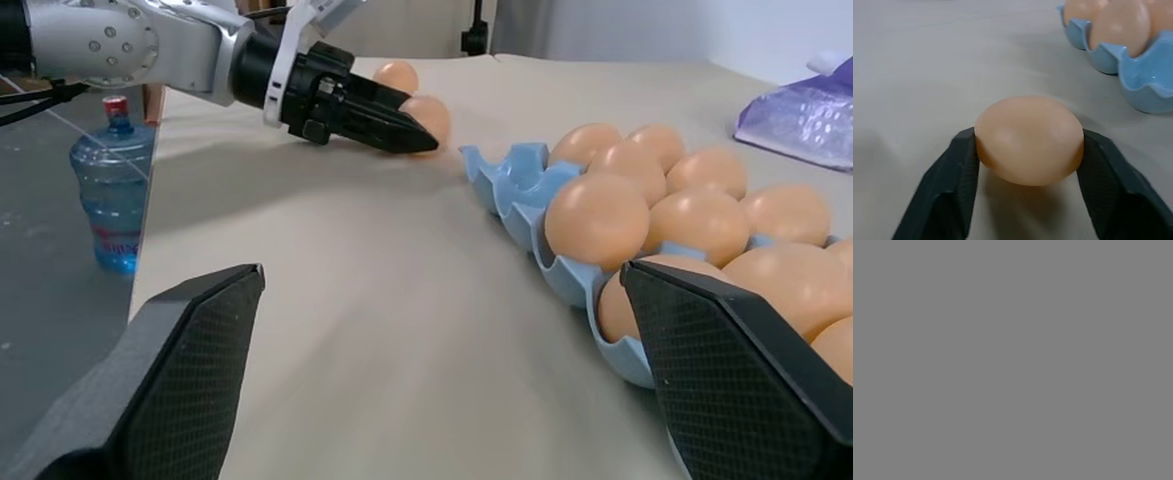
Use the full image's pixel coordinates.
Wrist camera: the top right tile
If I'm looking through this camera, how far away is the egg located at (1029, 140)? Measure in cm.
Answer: Estimated at 7.9 centimetres.
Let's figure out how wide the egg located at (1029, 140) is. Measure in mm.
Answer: Somewhere near 46 millimetres.
